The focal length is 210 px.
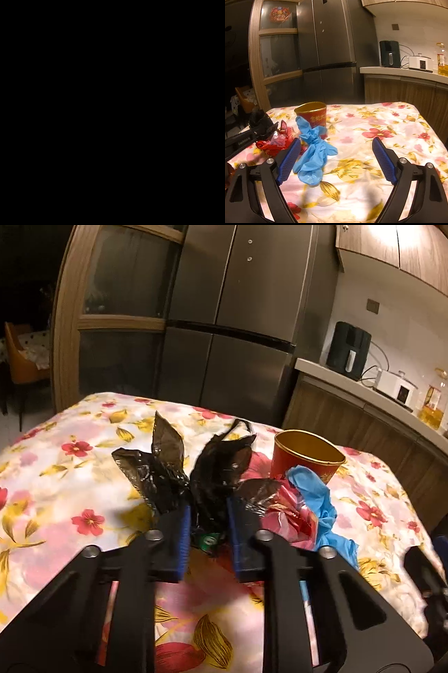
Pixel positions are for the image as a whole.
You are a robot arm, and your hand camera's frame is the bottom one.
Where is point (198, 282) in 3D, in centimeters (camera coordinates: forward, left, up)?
(77.2, 10.8, 79.9)

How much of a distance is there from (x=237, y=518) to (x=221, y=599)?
0.289ft

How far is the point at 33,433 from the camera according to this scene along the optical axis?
9.13 inches

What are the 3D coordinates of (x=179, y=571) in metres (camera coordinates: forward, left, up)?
(0.064, 0.015, -0.043)

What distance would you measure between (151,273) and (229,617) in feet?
4.394

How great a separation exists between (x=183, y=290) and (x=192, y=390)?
550 millimetres

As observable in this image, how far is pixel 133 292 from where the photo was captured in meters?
0.798

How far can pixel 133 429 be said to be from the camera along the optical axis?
29.8 centimetres

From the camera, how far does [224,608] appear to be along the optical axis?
12.0 centimetres

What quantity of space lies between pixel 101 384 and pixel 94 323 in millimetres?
342

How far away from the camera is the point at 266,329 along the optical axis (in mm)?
704

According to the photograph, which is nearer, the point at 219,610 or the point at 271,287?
the point at 219,610

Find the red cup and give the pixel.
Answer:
[306,455]

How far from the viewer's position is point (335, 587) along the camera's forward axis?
0.162ft

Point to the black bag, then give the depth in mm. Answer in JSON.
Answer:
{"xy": [198, 472], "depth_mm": 106}

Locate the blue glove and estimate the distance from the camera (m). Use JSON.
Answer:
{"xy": [315, 497], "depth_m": 0.175}

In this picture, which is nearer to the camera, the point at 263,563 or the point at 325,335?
the point at 263,563

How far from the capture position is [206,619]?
109 millimetres

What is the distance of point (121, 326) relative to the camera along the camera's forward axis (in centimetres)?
82.6

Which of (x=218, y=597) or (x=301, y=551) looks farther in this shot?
(x=218, y=597)
